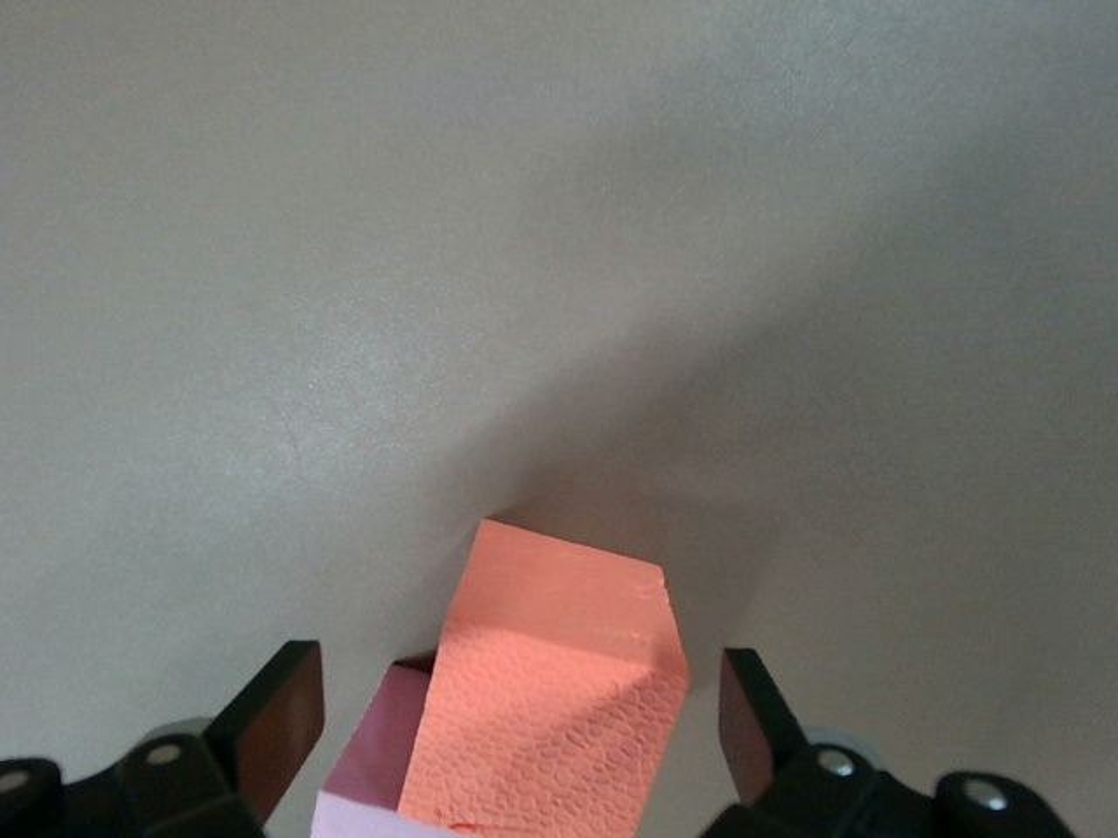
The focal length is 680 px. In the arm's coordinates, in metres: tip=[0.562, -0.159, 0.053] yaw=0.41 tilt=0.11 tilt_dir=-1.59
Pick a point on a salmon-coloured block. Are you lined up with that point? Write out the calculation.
Salmon-coloured block: pixel (561, 676)
Going straight down, the gripper lands at: (521, 682)
Offset right in the picture ≈ 0.009 m
Offset up in the picture ≈ 0.004 m
Picture right, in the arm's axes = (cos(yaw), sin(yaw)) = (cos(0.41), sin(0.41)) = (0.917, 0.399)
Picture up, in the arm's axes = (-sin(yaw), cos(yaw)) = (-0.399, 0.917)
Move = offset right × picture right + offset up × picture up = 0.009 × (0.917, 0.399) + 0.004 × (-0.399, 0.917) = (0.007, 0.007) m
Target = tip + move = (0.562, -0.159) + (0.007, 0.007) = (0.569, -0.152) m
Length of the move = √(0.007² + 0.007²) = 0.010 m
Lined up (within 0.02 m)? 0.010 < 0.02, so yes
